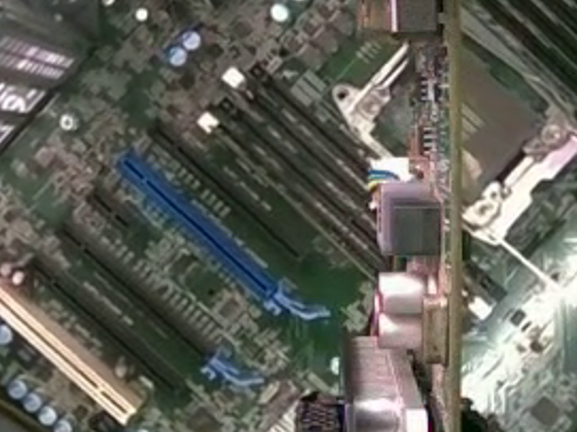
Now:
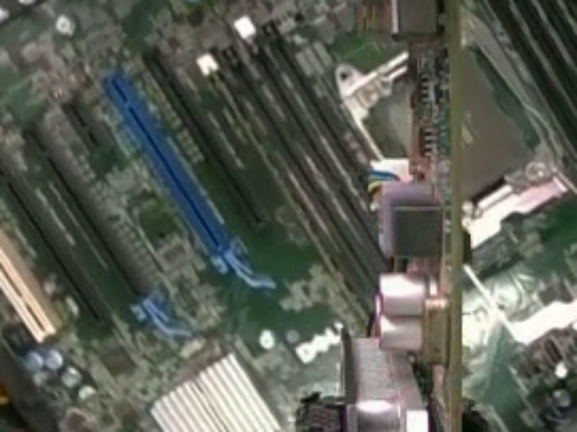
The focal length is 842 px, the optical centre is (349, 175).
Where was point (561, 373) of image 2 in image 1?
out of view
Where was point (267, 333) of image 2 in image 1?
[335, 360]
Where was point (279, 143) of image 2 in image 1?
[298, 176]
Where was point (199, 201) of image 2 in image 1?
[236, 251]
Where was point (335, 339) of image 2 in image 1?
hidden
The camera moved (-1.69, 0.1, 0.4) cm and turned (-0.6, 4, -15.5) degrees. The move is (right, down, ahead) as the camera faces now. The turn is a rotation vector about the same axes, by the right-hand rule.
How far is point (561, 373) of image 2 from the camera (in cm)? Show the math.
In image 1: out of view, so can't triangulate
Estimated depth ≈ 38.0 cm
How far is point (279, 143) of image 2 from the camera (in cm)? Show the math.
In image 1: (298, 176)
Lens distortion: small
Corrected for the turn = (298, 176) rotated by (0.6, -4, 15.5) degrees = (242, 146)
Disparity in x = 242 − 279 = -37 px
Pixels from centre = 242 − 349 = -107 px
Depth = (focal length × move right − pixels from centre × move ahead) ÷ disparity = (842 × (-1.69) − (-107) × 0.4) ÷ (-37) = (-1422.98 − (-42.8)) ÷ (-37) = -1380.18 ÷ (-37) = 37.3 cm
